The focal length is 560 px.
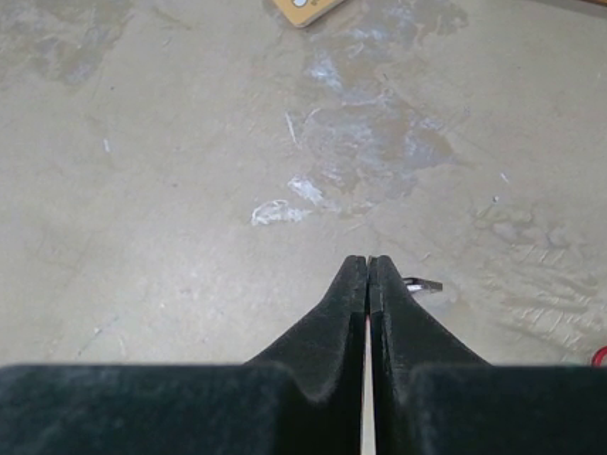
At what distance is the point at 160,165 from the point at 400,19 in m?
0.166

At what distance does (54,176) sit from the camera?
0.354m

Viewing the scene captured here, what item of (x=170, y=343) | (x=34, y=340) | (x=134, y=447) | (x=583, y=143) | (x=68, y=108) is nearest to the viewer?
(x=134, y=447)

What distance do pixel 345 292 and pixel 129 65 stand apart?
0.970ft

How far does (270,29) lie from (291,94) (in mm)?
47

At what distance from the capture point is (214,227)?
32.1 centimetres

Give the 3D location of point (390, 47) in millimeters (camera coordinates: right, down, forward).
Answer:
(51, -106, 320)

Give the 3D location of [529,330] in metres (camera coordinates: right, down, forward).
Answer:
(0.112, 0.052, 0.266)

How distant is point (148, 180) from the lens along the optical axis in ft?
1.108

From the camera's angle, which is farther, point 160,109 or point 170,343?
point 160,109

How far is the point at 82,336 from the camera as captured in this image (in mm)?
325

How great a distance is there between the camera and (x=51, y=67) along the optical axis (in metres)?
0.374

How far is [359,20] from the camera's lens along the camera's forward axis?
0.329m

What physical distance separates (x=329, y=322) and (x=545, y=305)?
0.206 meters

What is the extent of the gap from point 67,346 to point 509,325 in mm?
239

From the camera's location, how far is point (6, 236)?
352mm

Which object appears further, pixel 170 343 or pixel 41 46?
pixel 41 46

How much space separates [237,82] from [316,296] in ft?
0.454

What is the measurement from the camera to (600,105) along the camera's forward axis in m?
0.282

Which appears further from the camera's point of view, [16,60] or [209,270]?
[16,60]

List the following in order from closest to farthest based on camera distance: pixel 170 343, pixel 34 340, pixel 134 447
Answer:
pixel 134 447 → pixel 170 343 → pixel 34 340

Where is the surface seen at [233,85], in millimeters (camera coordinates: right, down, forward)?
(-41, -85, 339)

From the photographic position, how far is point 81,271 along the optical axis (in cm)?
33.5
